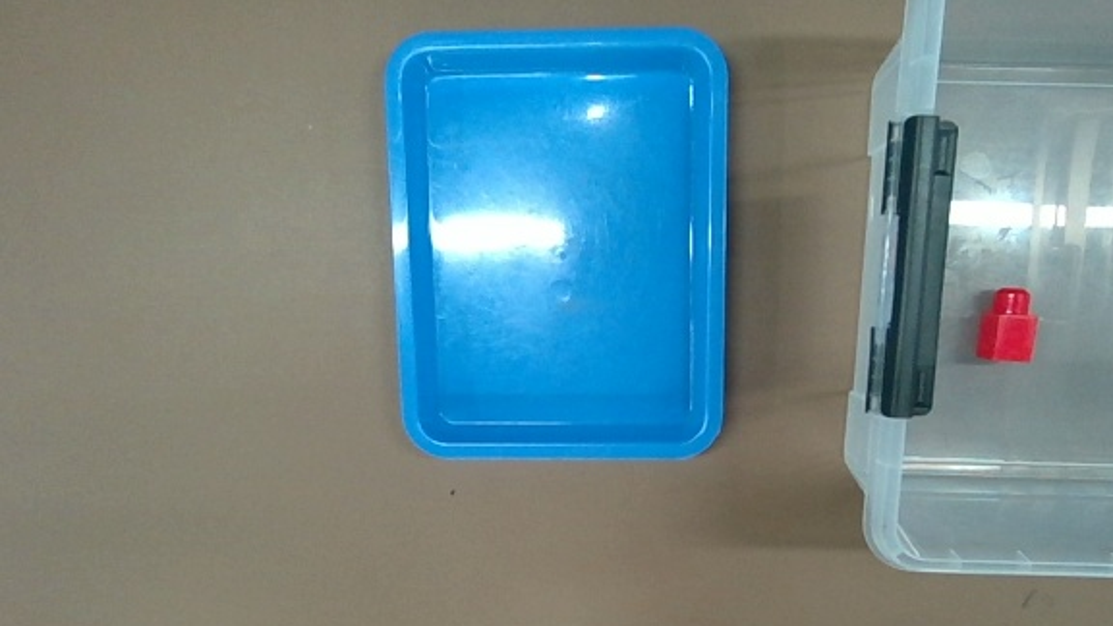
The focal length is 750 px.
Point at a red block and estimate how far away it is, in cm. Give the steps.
Position in the image: (1011, 329)
Opposite edges: (1003, 360), (1015, 288)
Size in pixels = √((1015 − 1003)² + (360 − 288)²) = 73 px
True size ≈ 5.9 cm
Depth = focal length × true size / size in pixels = 750 × 5.9 / 73 = 60.6 cm
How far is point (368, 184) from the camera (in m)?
0.614
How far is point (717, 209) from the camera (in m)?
0.584
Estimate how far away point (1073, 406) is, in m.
0.629
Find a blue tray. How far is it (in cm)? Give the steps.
Position in the image: (561, 155)
Opposite edges: (557, 31), (557, 456)
Size in pixels = 456 − 31 = 425 px
True size ≈ 32.9 cm
Depth = focal length × true size / size in pixels = 750 × 32.9 / 425 = 58.1 cm
